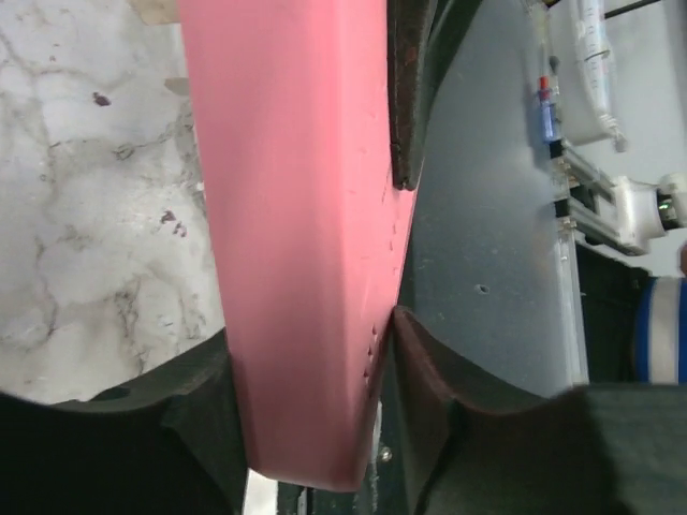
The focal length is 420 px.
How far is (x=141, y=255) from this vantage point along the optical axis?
0.842ft

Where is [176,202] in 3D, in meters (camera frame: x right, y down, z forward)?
(-0.112, -0.040, 0.277)

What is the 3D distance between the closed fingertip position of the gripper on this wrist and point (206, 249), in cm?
16.6

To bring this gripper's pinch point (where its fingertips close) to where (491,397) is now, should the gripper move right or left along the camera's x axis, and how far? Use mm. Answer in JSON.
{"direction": "right", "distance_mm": 31}

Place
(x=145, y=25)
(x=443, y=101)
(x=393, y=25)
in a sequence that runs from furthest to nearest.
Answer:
(x=443, y=101) → (x=145, y=25) → (x=393, y=25)

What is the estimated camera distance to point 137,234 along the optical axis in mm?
257

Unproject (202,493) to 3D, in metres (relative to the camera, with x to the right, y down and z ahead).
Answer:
(-0.028, 0.045, 0.081)

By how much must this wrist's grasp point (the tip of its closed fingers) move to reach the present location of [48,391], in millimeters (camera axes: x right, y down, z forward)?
(-148, 48, 67)

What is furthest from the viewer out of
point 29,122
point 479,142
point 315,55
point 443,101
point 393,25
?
point 479,142

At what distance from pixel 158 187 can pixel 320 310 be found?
224 millimetres

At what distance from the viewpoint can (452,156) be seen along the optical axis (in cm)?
51.9

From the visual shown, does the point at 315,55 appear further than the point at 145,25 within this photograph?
No

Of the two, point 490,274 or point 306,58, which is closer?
point 306,58

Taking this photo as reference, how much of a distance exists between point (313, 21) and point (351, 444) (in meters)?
0.094

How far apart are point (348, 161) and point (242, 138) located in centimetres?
2.0

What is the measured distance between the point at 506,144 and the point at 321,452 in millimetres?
621

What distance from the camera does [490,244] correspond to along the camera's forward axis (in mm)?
552

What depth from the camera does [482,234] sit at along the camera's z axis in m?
0.543

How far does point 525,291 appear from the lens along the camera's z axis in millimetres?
603

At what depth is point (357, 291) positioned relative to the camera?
9.4 centimetres

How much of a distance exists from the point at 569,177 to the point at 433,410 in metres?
0.791

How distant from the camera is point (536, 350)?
600mm

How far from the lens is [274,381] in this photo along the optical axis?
0.326 feet

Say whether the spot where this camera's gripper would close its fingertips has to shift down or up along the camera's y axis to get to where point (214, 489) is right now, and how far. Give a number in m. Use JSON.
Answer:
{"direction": "down", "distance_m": 0.029}

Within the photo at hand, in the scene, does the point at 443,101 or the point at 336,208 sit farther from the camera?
the point at 443,101

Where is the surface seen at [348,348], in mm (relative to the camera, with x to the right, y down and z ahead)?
(0, 19, 94)

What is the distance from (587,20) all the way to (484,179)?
2.122 feet
